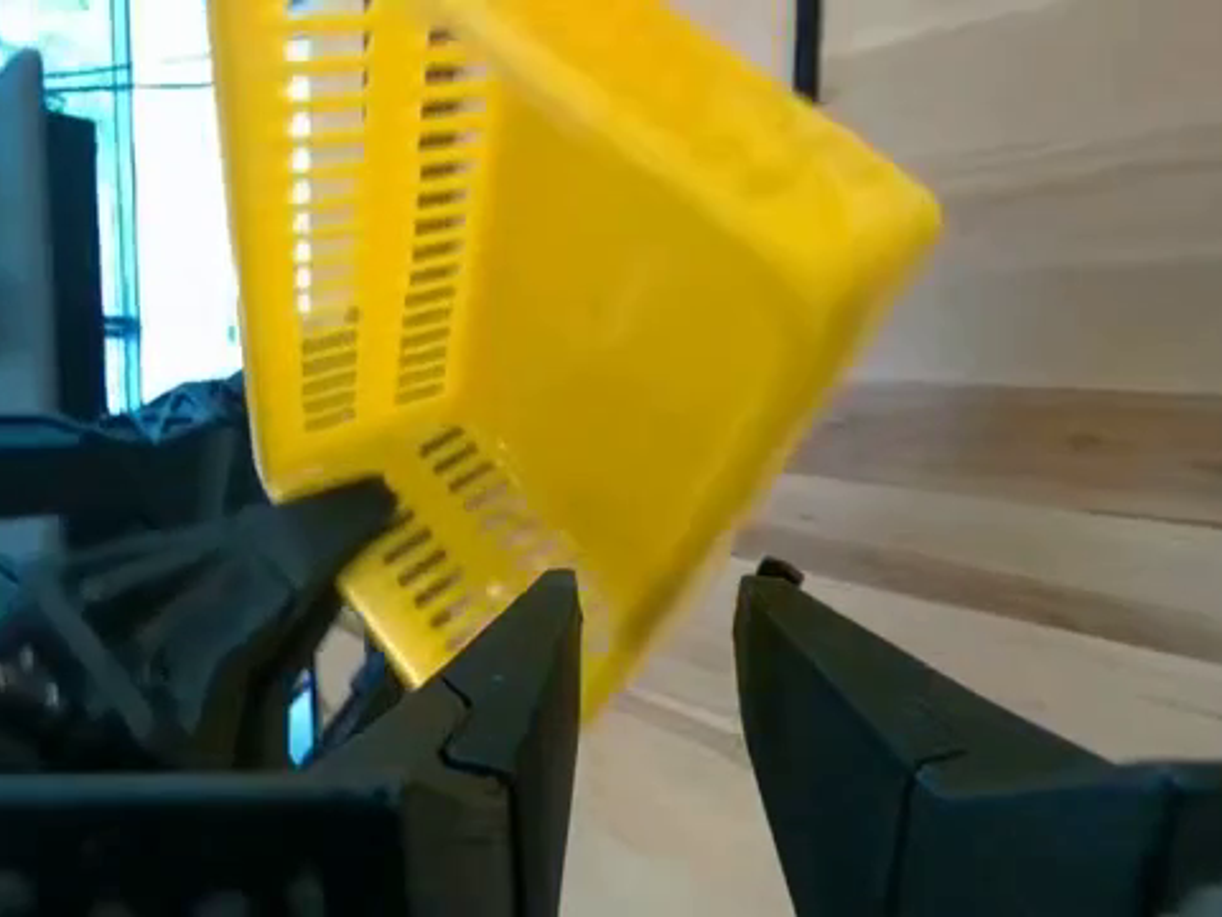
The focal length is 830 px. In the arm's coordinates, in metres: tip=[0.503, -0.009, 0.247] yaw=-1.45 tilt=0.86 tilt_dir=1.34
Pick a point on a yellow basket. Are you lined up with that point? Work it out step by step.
Yellow basket: at (576, 245)
Where the gripper would land if it went straight down: (1159, 474)
Error right in the picture ≈ -0.075 m
Error up in the picture ≈ 0.062 m
Picture right, in the arm's axes = (cos(yaw), sin(yaw)) = (cos(-1.45), sin(-1.45)) = (0.121, -0.993)
Picture up, in the arm's axes = (-sin(yaw), cos(yaw)) = (0.993, 0.121)
Move = error right × picture right + error up × picture up = -0.075 × (0.121, -0.993) + 0.062 × (0.993, 0.121) = (0.052, 0.082) m
Goal = tip + move = (0.503, -0.009) + (0.052, 0.082) = (0.555, 0.073) m
Length of the move = √(0.052² + 0.082²) = 0.097 m
Lined up (within 0.02 m)? 0.097 ≥ 0.02, so no
